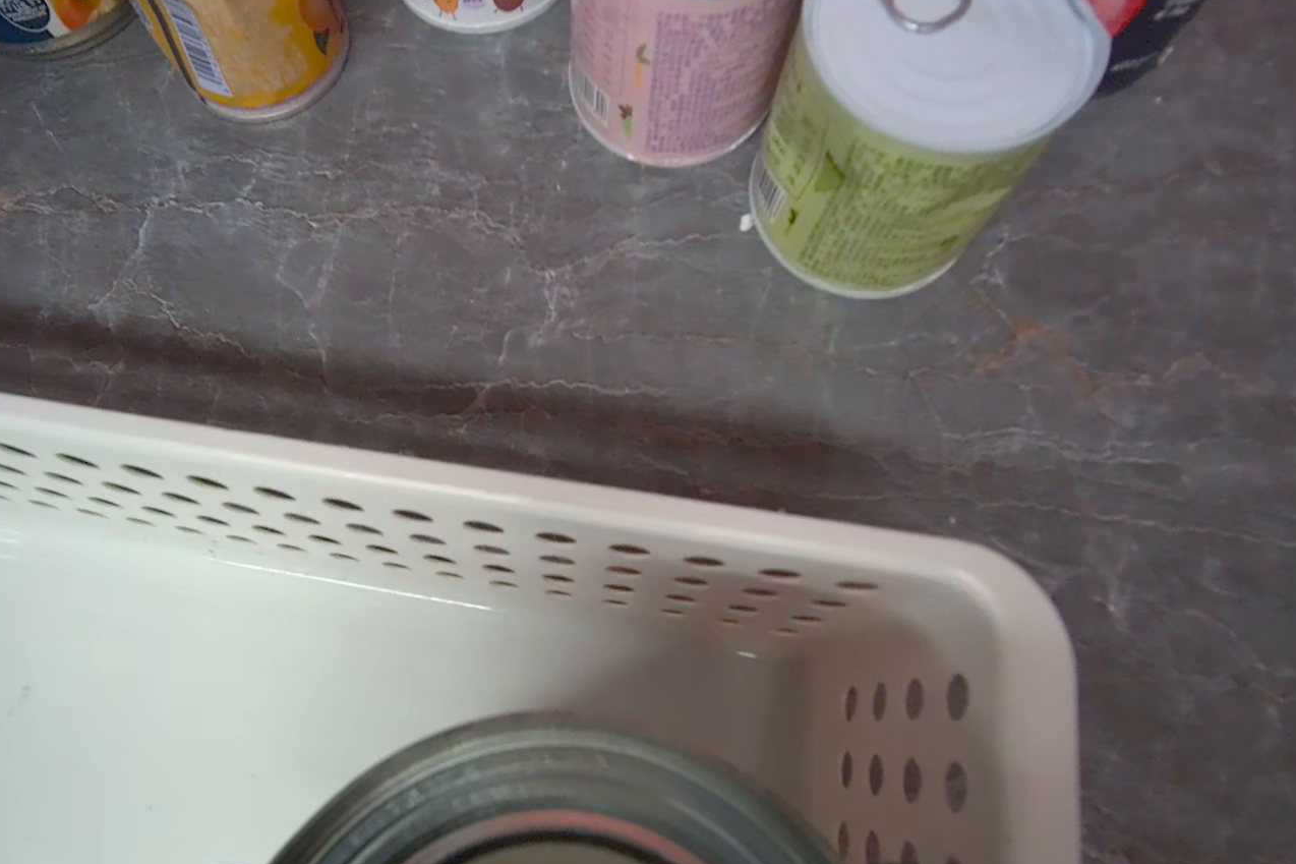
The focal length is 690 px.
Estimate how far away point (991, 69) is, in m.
0.17
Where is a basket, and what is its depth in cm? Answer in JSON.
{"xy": [1, 655], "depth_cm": 20.3}
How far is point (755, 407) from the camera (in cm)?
21.6
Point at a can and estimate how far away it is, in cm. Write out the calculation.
Location: (950, 49)
Edge pixels: (803, 7), (1016, 180)
Span in pixels = √((1016 − 803)² + (180 − 7)²) = 274 px
Actual span ≈ 7.0 cm
Distance = focal length × actual span ÷ span in pixels = 690 × 7.0 ÷ 274 = 17.6 cm
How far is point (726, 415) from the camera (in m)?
0.22
